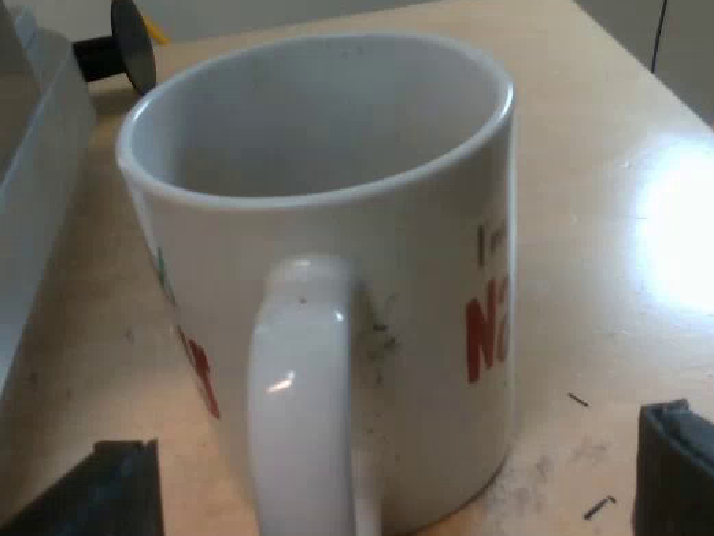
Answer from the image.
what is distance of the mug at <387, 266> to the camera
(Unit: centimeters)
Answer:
15.3 cm
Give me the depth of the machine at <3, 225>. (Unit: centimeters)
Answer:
25.5 cm
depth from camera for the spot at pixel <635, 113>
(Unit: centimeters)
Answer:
36.7 cm
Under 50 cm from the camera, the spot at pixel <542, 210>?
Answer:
yes
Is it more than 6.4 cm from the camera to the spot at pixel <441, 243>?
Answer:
yes
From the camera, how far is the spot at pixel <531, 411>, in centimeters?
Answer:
22.9 cm
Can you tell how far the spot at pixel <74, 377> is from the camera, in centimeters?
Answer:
26.6 cm
